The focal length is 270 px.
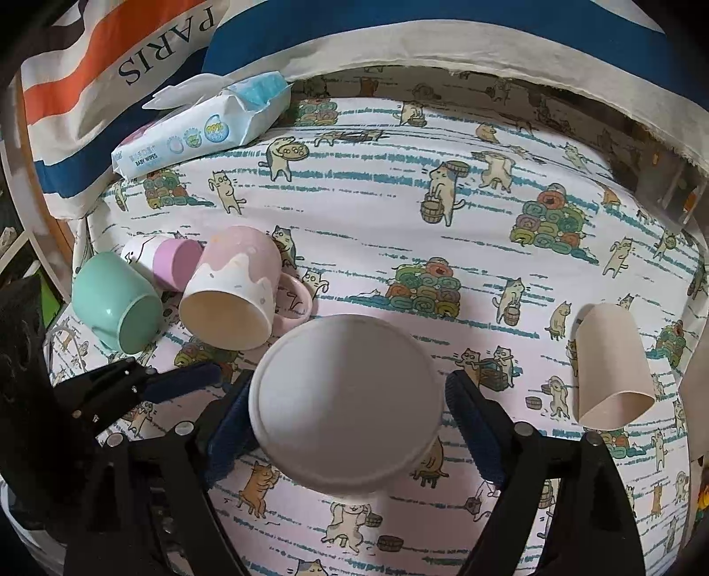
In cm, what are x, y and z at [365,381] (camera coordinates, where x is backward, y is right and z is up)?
(-9.3, 0.4, -2.9)

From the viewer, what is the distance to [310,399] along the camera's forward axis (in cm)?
8.8

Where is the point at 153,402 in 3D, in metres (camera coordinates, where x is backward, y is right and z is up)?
(-0.127, -0.126, -0.065)

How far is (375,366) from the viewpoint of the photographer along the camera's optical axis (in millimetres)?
96

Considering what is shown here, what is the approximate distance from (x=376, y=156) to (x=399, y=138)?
2.8 cm

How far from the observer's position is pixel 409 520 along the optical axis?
0.134m

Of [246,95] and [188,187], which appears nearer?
[246,95]

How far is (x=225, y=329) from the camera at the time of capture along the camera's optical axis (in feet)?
0.783

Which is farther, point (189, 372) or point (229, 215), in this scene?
point (229, 215)

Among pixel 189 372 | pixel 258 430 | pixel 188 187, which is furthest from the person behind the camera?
pixel 188 187

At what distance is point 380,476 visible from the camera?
0.233ft

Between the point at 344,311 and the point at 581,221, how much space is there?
9.39 inches

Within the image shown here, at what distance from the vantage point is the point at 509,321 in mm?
243

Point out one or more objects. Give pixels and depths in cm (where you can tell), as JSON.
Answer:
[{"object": "white cup", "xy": [345, 403], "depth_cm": 8.7}, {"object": "cat-print cloth", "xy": [443, 222], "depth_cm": 20.5}, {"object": "pink-and-white mug", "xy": [239, 293], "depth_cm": 18.4}, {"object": "small pink-capped cup", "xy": [168, 262], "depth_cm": 24.8}, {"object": "beige tumbler", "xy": [612, 368]}, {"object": "mint cup", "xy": [114, 306]}]

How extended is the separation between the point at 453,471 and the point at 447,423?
3.8 centimetres

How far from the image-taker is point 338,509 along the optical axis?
0.142m

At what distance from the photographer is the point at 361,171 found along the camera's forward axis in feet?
0.627
